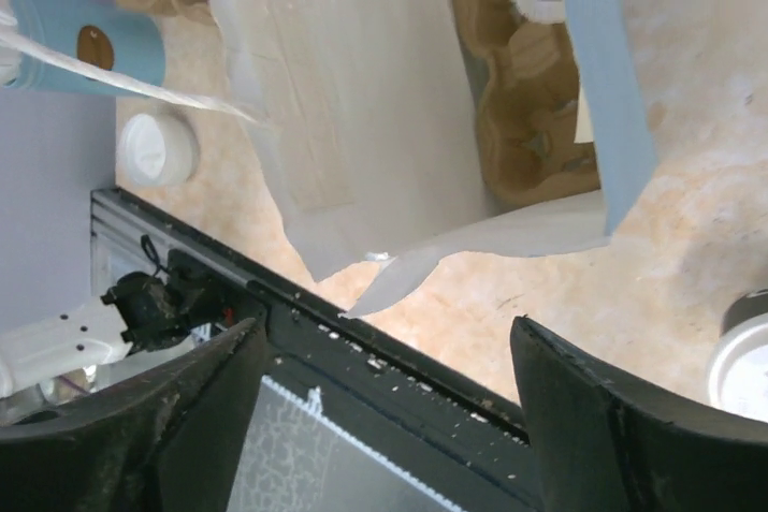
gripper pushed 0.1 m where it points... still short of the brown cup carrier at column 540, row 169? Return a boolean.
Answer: True
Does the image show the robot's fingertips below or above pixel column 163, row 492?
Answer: Above
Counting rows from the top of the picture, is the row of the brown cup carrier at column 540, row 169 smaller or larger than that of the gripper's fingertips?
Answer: Smaller
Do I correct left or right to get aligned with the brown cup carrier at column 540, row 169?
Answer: right
